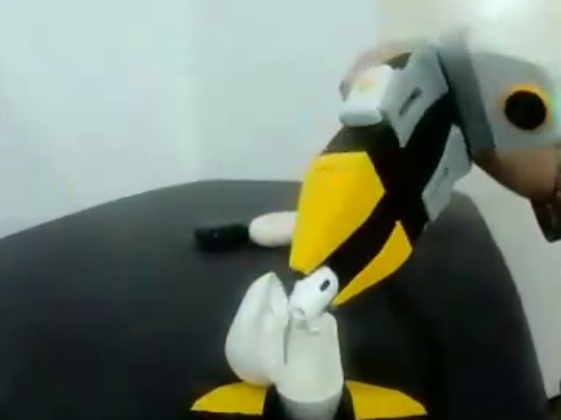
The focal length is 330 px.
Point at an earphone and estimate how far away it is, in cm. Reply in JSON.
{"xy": [313, 293], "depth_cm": 11.6}
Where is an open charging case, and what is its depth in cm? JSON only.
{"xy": [278, 348], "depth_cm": 10.0}
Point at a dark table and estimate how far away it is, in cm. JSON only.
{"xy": [85, 297], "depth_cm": 20.6}
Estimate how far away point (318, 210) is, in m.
0.115
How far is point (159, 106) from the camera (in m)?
0.704
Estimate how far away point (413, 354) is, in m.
0.152
